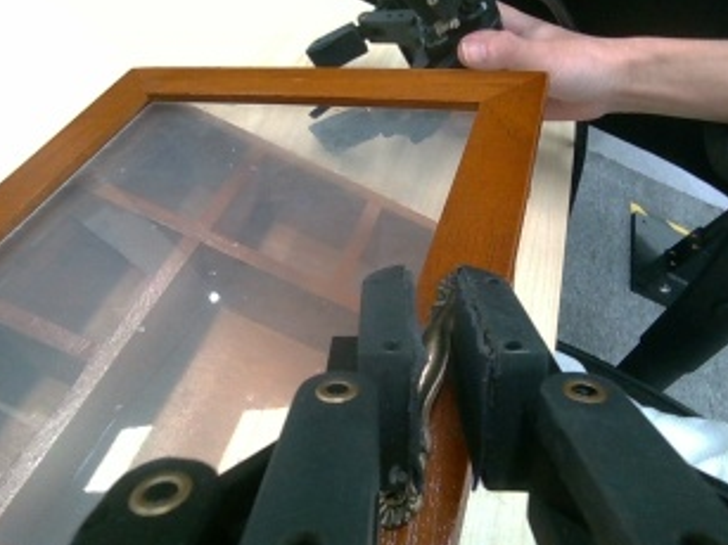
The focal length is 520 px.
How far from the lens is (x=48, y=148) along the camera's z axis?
243 mm

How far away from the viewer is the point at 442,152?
0.700ft

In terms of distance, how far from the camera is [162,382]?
159 millimetres

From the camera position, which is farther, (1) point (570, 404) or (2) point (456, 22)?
(2) point (456, 22)

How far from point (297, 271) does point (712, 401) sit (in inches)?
58.15

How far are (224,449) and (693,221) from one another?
77.41 inches

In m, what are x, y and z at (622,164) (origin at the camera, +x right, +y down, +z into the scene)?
(0.907, -0.379, 1.770)

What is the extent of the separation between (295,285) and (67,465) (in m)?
0.083

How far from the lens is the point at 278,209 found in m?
0.206

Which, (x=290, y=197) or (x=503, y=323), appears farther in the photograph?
(x=290, y=197)

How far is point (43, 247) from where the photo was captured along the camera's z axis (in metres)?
0.205

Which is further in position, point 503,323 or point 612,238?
point 612,238

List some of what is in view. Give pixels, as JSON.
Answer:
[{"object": "small brass handle", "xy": [423, 385]}]

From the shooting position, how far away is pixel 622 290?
1429 mm

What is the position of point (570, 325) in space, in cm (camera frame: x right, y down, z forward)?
(53.3, 13.8, 130.8)

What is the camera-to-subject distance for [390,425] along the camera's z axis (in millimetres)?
81

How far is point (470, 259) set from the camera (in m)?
0.162

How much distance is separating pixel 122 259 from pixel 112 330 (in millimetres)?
34
